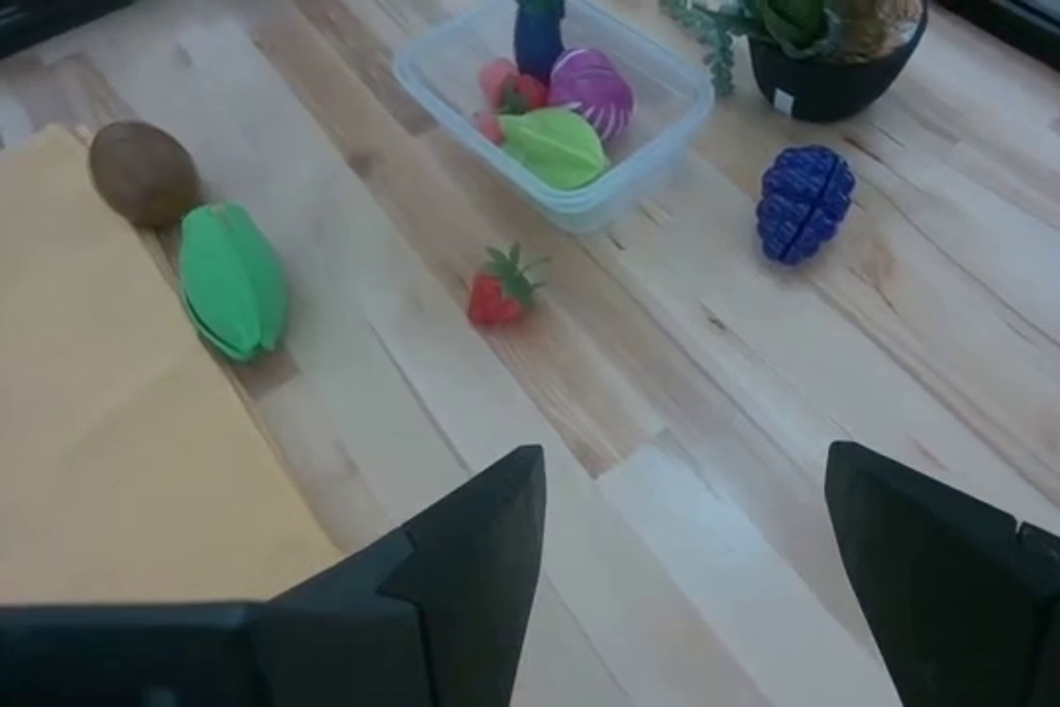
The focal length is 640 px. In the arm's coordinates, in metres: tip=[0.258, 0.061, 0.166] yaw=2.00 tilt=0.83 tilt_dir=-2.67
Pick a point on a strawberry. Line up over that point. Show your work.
Strawberry: at (503, 291)
Going straight down, the gripper lands at: (670, 593)
Error right in the image ~ -0.082 m
Error up in the image ~ 0.143 m
Image right, in the arm's axes = (cos(yaw), sin(yaw)) = (cos(2.00), sin(2.00)) = (-0.416, 0.909)
Image up, in the arm's axes = (-sin(yaw), cos(yaw)) = (-0.909, -0.416)
Move = error right * image right + error up * image up = -0.082 * (-0.416, 0.909) + 0.143 * (-0.909, -0.416) = (-0.096, -0.134) m
New position = tip + move = (0.258, 0.061) + (-0.096, -0.134) = (0.162, -0.073) m
Length of the move = sqrt((-0.096)**2 + (-0.134)**2) = 0.165 m
Lined up already (within 0.02 m)? 0.165 >= 0.02, so no
